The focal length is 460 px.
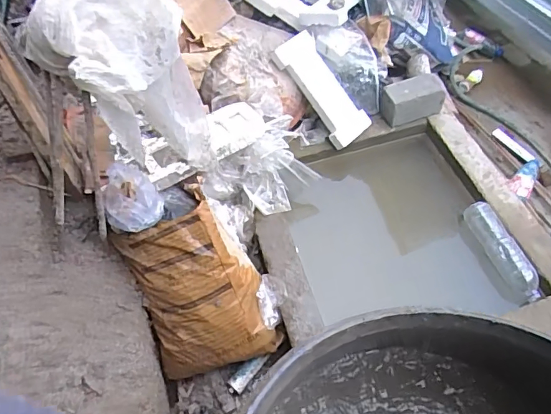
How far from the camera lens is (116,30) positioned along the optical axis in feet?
2.634

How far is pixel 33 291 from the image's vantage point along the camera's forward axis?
3.448 ft

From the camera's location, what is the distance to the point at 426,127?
1.661 m

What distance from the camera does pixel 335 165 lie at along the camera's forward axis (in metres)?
1.672

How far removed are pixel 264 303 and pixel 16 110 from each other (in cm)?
79.0

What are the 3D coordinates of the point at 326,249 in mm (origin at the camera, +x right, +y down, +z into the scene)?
(181, 152, 1635)

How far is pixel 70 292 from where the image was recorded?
1.126 meters

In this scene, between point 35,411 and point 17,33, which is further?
point 17,33

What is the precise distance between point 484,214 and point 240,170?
76.2cm

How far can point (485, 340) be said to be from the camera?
25.75 inches

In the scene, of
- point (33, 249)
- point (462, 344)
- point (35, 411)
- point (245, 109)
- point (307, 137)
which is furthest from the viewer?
point (307, 137)

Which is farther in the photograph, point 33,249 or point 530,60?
point 530,60

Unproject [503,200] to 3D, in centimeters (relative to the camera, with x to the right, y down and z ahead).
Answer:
(69.6, -2.0, 139.8)

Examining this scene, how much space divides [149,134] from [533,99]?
1668mm

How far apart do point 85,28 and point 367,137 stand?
1.071 metres

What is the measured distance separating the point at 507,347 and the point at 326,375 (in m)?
0.256

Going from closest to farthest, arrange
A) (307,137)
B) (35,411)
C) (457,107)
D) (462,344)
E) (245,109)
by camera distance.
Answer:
(35,411) → (462,344) → (245,109) → (307,137) → (457,107)

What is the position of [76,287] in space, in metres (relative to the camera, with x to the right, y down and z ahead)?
(-0.496, 0.200, 1.148)

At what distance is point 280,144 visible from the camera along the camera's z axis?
1.402 meters

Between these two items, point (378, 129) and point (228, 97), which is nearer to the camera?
point (228, 97)

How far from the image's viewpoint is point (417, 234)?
5.155 feet

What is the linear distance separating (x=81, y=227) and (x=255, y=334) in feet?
1.839

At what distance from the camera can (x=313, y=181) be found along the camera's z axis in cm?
157.3
